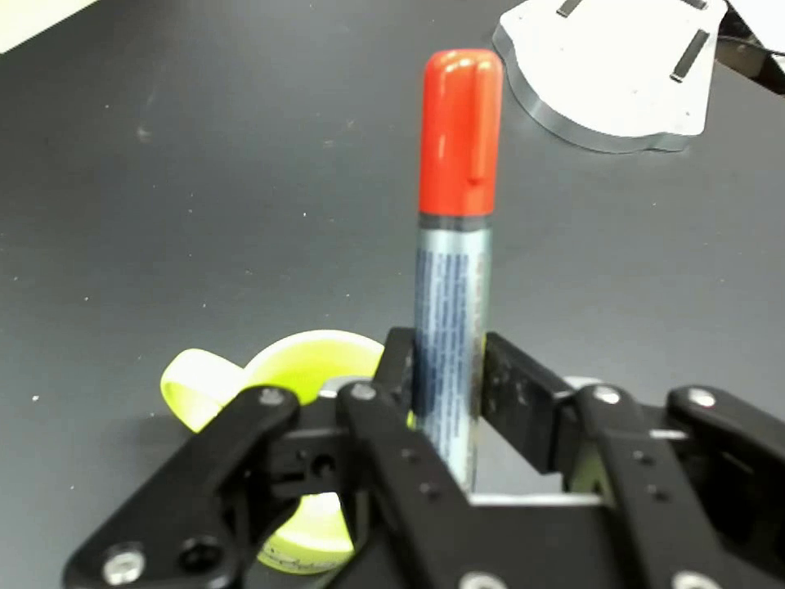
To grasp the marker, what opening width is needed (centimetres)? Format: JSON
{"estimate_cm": 1.8}
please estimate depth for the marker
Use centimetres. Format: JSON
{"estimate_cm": 13.6}
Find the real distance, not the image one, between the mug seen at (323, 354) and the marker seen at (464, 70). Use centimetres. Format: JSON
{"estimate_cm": 14.4}
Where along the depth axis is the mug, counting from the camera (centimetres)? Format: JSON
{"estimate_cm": 25.4}
